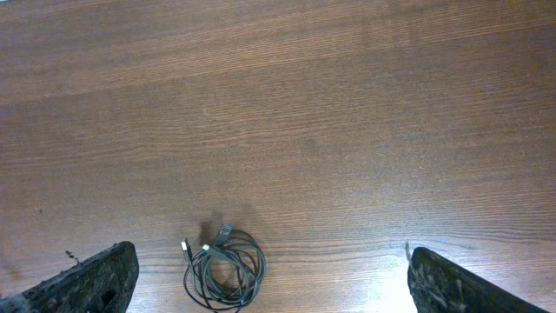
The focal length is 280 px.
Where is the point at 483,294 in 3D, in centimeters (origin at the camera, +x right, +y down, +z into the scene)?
(4.7, 3.1, 6.3)

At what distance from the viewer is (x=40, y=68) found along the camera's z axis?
1.348 ft

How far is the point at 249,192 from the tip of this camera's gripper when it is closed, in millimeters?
295

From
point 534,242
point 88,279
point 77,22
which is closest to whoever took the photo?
point 88,279

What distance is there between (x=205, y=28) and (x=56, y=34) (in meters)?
0.22

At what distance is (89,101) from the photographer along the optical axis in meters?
0.41

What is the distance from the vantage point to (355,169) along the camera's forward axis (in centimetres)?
37.6

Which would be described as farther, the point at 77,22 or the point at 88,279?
the point at 77,22

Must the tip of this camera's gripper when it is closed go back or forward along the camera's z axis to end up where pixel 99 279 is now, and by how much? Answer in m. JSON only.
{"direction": "back", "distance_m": 0.021}

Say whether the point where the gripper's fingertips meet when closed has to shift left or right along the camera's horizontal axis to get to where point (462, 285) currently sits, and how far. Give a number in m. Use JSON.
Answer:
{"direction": "right", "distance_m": 0.046}

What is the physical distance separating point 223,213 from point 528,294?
1.344ft

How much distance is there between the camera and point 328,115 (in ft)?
1.24

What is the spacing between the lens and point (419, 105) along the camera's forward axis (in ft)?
1.21

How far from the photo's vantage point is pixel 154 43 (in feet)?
1.30

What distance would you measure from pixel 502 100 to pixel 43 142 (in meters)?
0.64

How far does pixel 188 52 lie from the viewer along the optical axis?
39.4 centimetres

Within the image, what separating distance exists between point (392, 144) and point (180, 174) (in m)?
0.29

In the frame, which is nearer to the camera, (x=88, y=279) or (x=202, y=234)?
(x=88, y=279)

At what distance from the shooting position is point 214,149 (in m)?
0.39

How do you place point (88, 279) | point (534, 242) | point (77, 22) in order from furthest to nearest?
point (77, 22) → point (534, 242) → point (88, 279)

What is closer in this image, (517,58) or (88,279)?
(88,279)

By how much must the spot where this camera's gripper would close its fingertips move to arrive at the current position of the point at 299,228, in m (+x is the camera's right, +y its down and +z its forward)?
(0.032, 0.064, 0.287)

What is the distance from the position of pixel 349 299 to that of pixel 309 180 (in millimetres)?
169

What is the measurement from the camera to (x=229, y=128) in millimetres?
389

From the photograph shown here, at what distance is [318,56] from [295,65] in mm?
33

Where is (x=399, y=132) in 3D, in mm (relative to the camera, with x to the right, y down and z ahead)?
(164, -30, 372)

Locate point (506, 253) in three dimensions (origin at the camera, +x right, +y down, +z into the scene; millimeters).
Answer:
(300, 127, 361)
